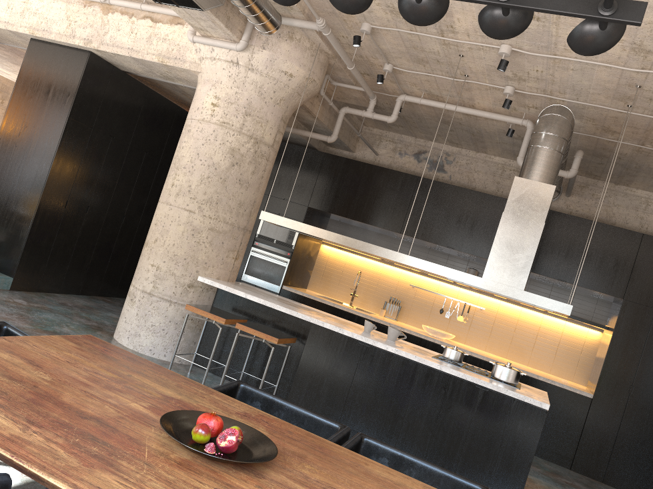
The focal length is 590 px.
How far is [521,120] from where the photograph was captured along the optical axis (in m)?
6.67

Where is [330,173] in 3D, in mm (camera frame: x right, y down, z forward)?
(59, -1045, 8695)

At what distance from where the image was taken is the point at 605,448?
7085 millimetres

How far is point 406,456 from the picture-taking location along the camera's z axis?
2.88m

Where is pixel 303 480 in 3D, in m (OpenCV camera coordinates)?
(-0.08, 0.83, 2.07)

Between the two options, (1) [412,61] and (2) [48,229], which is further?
(2) [48,229]

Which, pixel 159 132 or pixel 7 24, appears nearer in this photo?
pixel 7 24

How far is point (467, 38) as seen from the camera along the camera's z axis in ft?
17.4

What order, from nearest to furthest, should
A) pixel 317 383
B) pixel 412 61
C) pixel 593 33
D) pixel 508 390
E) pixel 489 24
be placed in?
pixel 593 33
pixel 489 24
pixel 508 390
pixel 317 383
pixel 412 61

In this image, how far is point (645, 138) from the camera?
631cm

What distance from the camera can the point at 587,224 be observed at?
7.47m

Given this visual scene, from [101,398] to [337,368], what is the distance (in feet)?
11.1

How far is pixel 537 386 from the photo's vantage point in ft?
24.3

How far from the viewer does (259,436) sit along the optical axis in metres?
2.26

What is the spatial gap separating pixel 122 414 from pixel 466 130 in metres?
6.89

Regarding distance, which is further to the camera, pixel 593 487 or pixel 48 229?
pixel 48 229

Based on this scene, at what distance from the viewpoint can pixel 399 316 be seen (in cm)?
911

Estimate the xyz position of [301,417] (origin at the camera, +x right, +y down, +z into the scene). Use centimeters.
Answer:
(-13, 90, 308)

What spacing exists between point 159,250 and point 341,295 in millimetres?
3904

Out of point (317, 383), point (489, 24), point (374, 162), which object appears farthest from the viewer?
point (374, 162)

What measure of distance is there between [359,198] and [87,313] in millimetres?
3927

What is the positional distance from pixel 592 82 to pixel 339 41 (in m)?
2.58

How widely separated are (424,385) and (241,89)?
3490mm
